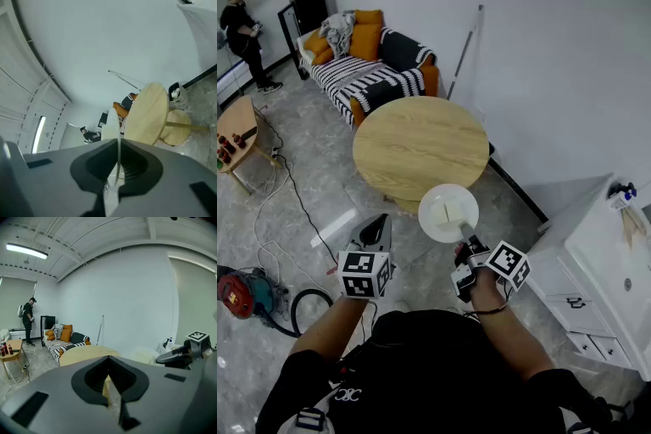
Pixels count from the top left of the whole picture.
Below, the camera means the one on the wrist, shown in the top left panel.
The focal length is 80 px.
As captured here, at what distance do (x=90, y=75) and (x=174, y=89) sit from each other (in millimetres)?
1380

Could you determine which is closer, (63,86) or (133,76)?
(133,76)

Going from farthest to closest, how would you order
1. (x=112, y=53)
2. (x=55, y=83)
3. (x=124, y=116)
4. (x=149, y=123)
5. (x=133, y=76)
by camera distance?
(x=55, y=83) > (x=124, y=116) > (x=133, y=76) > (x=112, y=53) > (x=149, y=123)

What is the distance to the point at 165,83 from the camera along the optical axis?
85.2 cm

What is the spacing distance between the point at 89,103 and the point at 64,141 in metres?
2.266

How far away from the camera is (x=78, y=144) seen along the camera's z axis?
11.311 ft

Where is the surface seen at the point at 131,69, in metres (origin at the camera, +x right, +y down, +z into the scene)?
(0.291, -0.512, 0.879)

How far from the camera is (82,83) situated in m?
1.704

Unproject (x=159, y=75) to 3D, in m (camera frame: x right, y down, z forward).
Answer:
(0.654, -0.423, 0.776)

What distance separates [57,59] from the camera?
1110 millimetres

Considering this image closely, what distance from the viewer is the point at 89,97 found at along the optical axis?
7.957 feet

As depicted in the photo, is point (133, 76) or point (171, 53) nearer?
point (171, 53)

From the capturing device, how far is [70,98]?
10.939 ft

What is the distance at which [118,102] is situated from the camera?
6.781 ft

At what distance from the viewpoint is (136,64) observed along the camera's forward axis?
77.8 centimetres

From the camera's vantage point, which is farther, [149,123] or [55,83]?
[55,83]

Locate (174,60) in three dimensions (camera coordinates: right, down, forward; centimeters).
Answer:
(68.1, -49.5, 51.3)

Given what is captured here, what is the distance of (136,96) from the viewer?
135.4cm

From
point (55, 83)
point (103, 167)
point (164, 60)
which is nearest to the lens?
point (103, 167)

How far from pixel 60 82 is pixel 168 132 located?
106.36 inches

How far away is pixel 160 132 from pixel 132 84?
908mm

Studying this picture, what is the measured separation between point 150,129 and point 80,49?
116.2 cm

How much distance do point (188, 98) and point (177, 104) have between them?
182 mm
